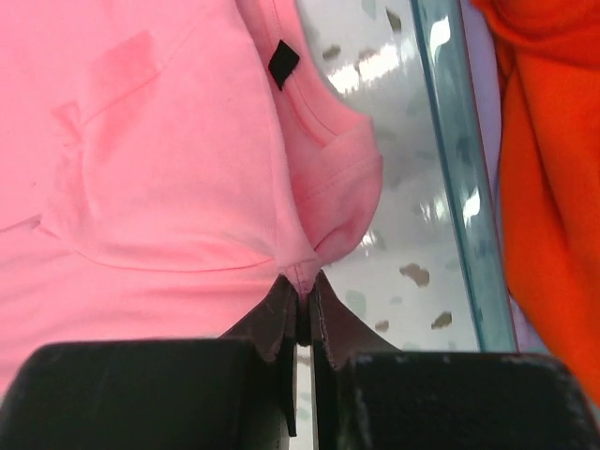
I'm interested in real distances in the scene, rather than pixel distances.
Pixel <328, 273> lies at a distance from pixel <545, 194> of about 0.130 metres.
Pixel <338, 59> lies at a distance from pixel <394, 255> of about 0.119 metres.
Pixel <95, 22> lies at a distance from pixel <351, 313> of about 0.237 metres.
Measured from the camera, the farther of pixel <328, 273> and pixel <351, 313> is pixel <328, 273>.
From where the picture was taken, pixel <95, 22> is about 0.220 metres away.
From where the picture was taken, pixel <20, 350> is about 0.298 metres away.
